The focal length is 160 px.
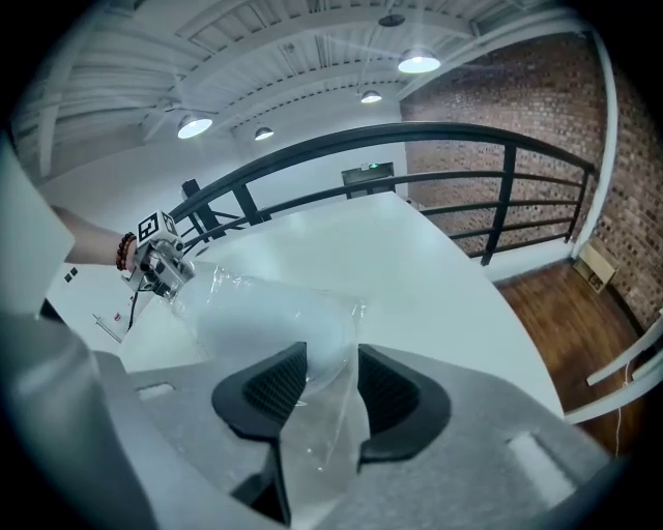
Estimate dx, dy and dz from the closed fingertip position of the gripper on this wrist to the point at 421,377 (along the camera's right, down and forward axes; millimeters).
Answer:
(46, -4, -52)

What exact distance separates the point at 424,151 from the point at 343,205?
5.01 metres

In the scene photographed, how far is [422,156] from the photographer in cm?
365.8

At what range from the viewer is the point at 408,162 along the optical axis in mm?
4590

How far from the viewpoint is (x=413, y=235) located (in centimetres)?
24.3

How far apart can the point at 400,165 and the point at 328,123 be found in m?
2.81

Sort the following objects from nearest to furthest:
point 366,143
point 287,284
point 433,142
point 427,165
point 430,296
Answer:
point 430,296
point 287,284
point 366,143
point 433,142
point 427,165

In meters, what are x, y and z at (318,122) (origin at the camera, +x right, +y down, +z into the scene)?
(-0.429, -4.351, 3.739)

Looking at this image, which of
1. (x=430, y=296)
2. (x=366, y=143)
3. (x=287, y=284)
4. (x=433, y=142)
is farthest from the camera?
(x=433, y=142)

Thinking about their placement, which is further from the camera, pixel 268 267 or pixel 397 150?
pixel 397 150

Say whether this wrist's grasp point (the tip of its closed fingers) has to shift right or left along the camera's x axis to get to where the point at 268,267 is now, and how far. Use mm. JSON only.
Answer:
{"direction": "left", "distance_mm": 112}

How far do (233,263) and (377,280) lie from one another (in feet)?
1.07

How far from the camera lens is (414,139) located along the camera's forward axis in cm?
47.8

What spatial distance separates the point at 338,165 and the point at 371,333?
567.8 cm

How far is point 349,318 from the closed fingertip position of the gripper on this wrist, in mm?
56

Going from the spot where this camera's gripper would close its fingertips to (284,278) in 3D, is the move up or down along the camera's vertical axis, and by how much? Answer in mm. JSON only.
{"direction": "up", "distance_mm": 33}

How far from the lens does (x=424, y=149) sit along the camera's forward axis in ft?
11.23

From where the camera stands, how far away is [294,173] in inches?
183.25

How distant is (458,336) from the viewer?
108 millimetres

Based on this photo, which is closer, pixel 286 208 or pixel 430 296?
pixel 430 296

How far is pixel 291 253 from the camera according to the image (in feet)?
0.98

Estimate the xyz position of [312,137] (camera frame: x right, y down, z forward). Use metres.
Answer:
(-0.632, -4.001, 4.015)

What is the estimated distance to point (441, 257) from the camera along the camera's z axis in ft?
0.62

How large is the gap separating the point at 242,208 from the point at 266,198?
5.17 m

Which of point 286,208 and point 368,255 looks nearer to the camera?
point 368,255

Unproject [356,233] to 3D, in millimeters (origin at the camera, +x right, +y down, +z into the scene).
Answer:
(46, -63, 294)

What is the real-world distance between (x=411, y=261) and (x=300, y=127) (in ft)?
18.52
